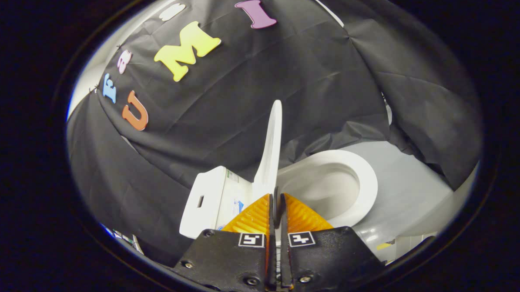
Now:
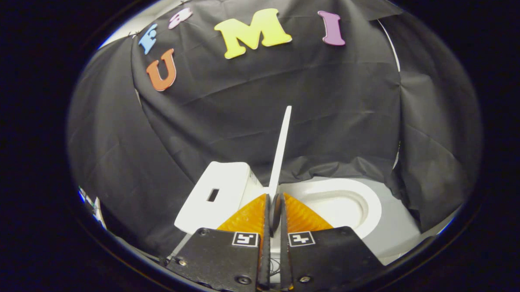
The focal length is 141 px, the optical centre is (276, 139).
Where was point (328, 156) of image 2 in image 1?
[317, 131]
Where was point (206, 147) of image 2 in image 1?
[202, 163]
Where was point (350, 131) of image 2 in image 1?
[324, 100]
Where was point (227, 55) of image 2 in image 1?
[176, 79]
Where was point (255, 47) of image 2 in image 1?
[194, 61]
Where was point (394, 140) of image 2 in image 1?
[375, 93]
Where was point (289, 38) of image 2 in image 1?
[218, 40]
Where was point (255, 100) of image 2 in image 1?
[219, 106]
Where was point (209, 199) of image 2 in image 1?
[198, 206]
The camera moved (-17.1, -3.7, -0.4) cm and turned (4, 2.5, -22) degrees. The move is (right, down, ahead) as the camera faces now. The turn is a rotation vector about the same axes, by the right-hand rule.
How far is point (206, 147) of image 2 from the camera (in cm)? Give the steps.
Match in image 1: (202, 163)
Lens distortion: too large to triangulate
Estimated depth: about 112.4 cm
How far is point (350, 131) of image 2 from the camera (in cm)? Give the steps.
Match in image 1: (324, 100)
Lens distortion: too large to triangulate
Estimated depth: about 96.0 cm
